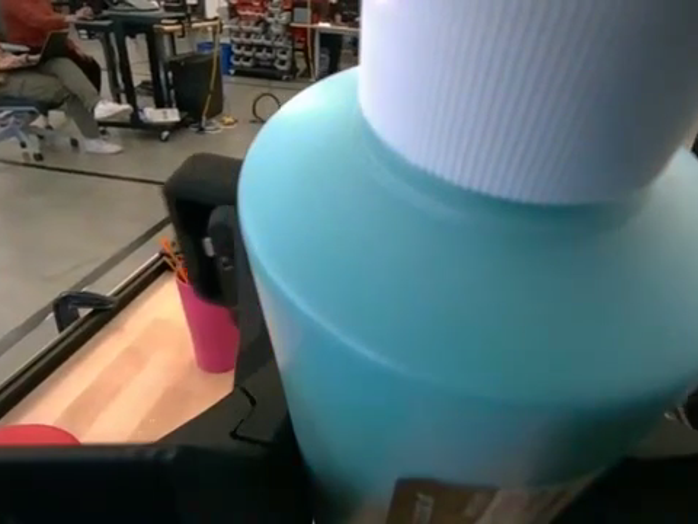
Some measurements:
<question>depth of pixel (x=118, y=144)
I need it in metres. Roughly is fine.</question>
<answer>3.68 m.</answer>
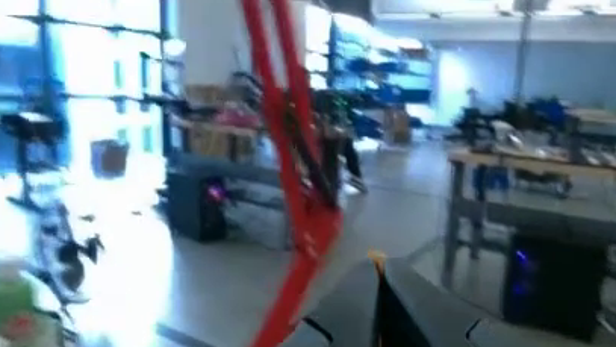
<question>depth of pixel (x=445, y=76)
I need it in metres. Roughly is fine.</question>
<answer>5.17 m.</answer>
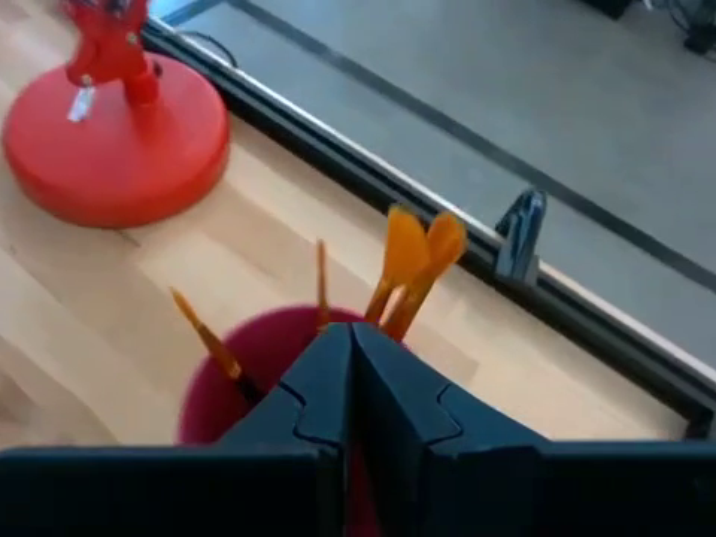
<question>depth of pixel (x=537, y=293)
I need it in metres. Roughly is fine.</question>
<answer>0.31 m.</answer>
